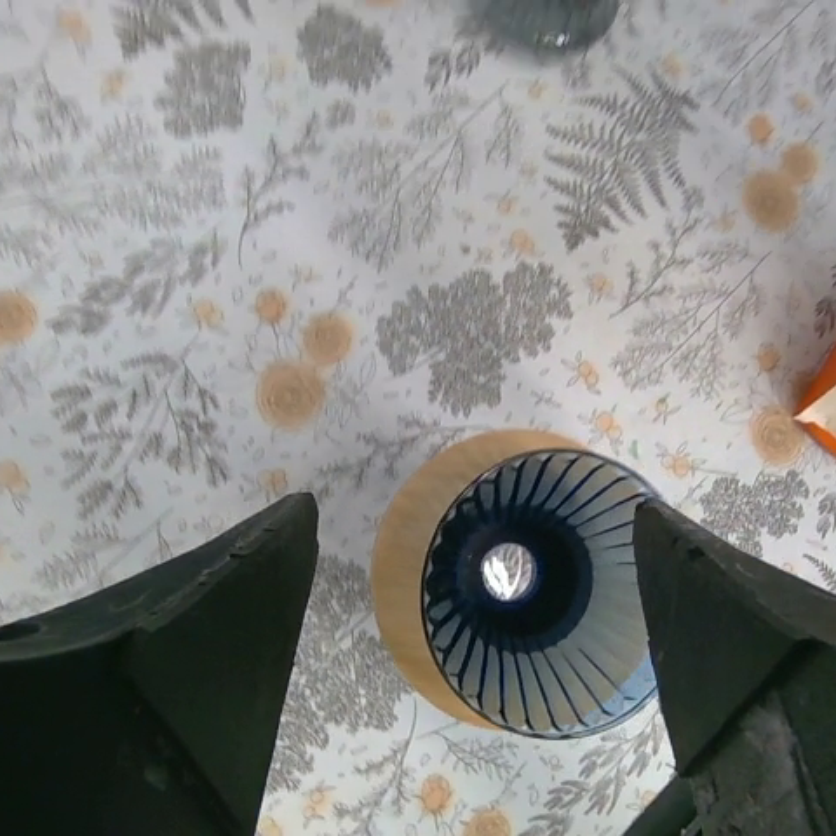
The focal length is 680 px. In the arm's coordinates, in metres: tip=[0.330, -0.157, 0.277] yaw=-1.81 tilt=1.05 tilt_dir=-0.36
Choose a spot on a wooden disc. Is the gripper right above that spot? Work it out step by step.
Wooden disc: pixel (410, 523)
Where the gripper would land: (411, 524)
Error right in the image: about 0.000 m
Error up in the image: about 0.000 m
Image right, in the arm's axes = (cos(yaw), sin(yaw)) = (cos(-1.81), sin(-1.81)) = (-0.237, -0.972)
Image up, in the arm's axes = (-sin(yaw), cos(yaw)) = (0.972, -0.237)
Move = error right * image right + error up * image up = 0.000 * (-0.237, -0.972) + 0.000 * (0.972, -0.237) = (0.000, 0.000) m
New position = tip + move = (0.330, -0.157) + (0.000, 0.000) = (0.330, -0.157) m
Distance to move = sqrt(0.000^2 + 0.000^2) = 0.000 m
Lined up (within 0.02 m)? 0.000 < 0.02, so yes
